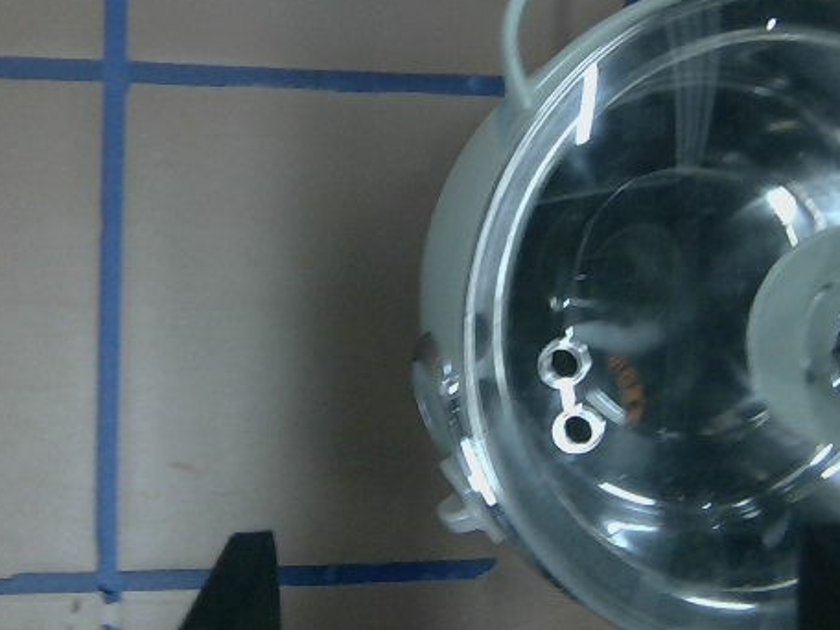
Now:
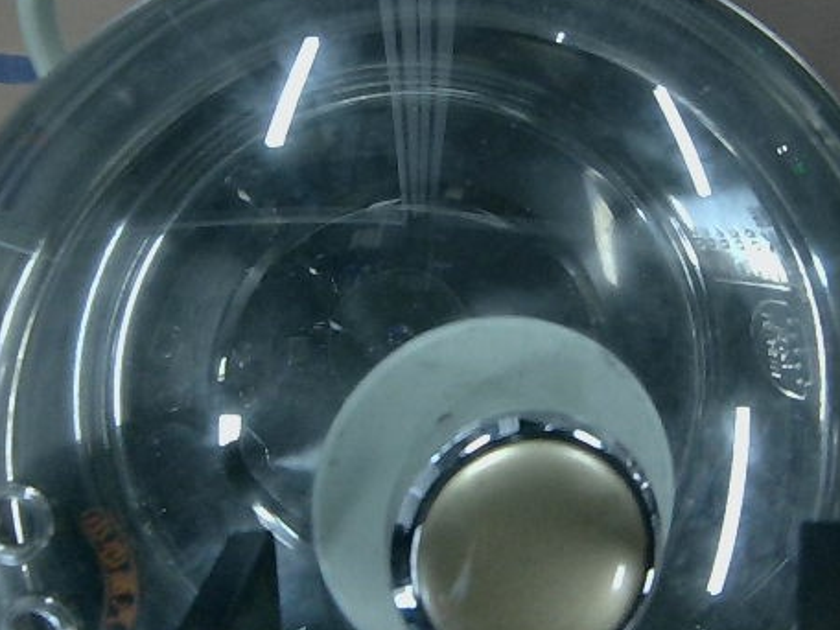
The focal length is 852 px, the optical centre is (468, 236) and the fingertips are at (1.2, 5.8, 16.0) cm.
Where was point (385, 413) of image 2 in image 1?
[791, 287]
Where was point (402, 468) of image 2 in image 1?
[810, 317]
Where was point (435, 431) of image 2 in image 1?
[826, 293]
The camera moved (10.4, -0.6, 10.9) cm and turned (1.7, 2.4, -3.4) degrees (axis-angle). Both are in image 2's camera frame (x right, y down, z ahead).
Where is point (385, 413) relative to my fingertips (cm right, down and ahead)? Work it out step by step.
Match in image 1: (791, 287)
Lens distortion: small
Without the rotation = (791, 287) rotated by (-1.7, -2.4, 3.4) degrees = (747, 329)
Shift in x = 747 - 385 = 362 px
Pixels from centre = 747 - 468 = 279 px
Depth = (focal length * move right - pixels from centre * move ahead) / shift = (852 * 10.4 - 279 * 10.9) / 362 = (8860.8 - 3041.1) / 362 = 5819.7 / 362 = 16.1 cm
Right of the camera = (x - centre x) * depth / focal length = (385 - 468) * 16.1 / 852 = -1.6 cm
Down from the camera = (y - centre y) * depth / focal length = (413 - 236) * 16.1 / 852 = 3.3 cm
Offset = (right, down, depth) - fingertips = (-1.6, 3.3, 16.1) - (1.2, 5.8, 16.0) = (-2.8, -2.5, 0.1) cm
Is that point where the fingertips would close? no
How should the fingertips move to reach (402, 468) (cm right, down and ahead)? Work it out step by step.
Match in image 1: (810, 317)
Lens distortion: small
Without the rotation = (810, 317) rotated by (-1.7, -2.4, 3.4) degrees = (764, 360)
Shift in x = 764 - 402 = 362 px
Pixels from centre = 764 - 468 = 296 px
Depth = (focal length * move right - pixels from centre * move ahead) / shift = (852 * 10.4 - 296 * 10.9) / 362 = (8860.8 - 3226.4) / 362 = 5634.4 / 362 = 15.6 cm
Right of the camera = (x - centre x) * depth / focal length = (402 - 468) * 15.6 / 852 = -1.2 cm
Down from the camera = (y - centre y) * depth / focal length = (468 - 236) * 15.6 / 852 = 4.2 cm
Offset = (right, down, depth) - fingertips = (-1.2, 4.2, 15.6) - (1.2, 5.8, 16.0) = (-2.4, -1.6, -0.4) cm
Is that point where the fingertips would close? maybe
